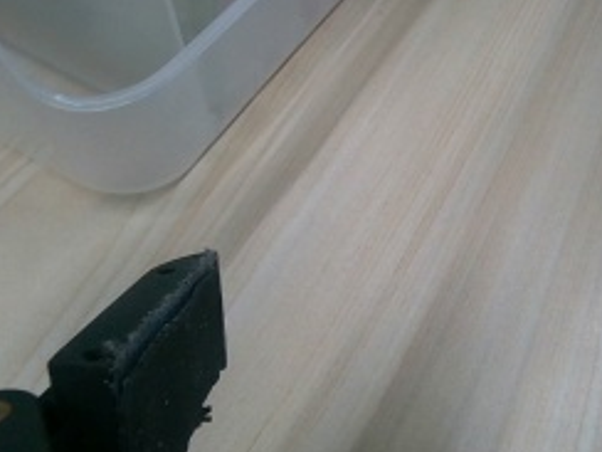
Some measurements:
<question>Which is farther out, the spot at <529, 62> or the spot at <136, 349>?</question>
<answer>The spot at <529, 62></answer>
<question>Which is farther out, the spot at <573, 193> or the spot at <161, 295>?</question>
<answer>The spot at <573, 193></answer>
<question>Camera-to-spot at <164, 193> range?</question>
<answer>~17.6 centimetres</answer>
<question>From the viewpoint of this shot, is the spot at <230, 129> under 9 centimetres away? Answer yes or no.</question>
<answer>No</answer>
